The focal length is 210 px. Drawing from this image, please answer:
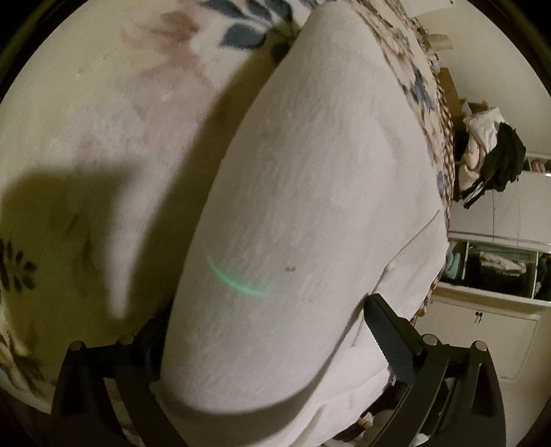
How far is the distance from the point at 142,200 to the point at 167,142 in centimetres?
2.2

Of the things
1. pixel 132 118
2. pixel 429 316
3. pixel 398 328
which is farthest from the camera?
pixel 429 316

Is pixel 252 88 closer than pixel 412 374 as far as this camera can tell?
No

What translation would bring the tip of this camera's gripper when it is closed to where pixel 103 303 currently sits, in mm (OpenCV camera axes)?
(-69, -8, -72)

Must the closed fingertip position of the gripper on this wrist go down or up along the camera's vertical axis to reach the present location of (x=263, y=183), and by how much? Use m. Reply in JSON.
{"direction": "up", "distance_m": 0.049}

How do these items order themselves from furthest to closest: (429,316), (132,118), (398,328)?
(429,316) > (398,328) > (132,118)

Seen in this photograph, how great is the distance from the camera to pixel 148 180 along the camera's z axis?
6.3cm

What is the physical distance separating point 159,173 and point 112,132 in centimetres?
2.4

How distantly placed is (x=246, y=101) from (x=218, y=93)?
0.014m

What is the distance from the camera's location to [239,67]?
0.226 ft

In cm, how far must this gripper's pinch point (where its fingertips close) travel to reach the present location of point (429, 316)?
293.4

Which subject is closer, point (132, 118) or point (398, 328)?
point (132, 118)

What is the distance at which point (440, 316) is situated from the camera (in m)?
1.954

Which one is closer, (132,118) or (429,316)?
(132,118)

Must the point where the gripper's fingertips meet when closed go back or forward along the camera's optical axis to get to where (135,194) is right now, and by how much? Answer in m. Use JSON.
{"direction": "back", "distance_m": 0.070}

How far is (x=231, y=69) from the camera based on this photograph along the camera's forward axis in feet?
0.219

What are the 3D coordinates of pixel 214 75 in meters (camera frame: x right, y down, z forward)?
(-0.026, -0.063, 0.063)

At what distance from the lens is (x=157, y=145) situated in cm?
6.1

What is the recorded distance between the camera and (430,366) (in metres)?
0.047

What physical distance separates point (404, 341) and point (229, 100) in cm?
12.1

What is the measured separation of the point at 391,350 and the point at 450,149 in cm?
49.3

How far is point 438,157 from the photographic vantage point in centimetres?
24.9

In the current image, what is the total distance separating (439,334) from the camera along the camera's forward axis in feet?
6.185

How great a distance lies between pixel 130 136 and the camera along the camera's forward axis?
52mm

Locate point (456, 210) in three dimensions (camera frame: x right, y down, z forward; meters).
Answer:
(1.942, -0.271, 1.702)

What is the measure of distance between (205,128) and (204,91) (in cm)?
1.5

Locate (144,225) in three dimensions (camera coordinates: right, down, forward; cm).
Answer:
(-4.9, -0.4, 6.6)
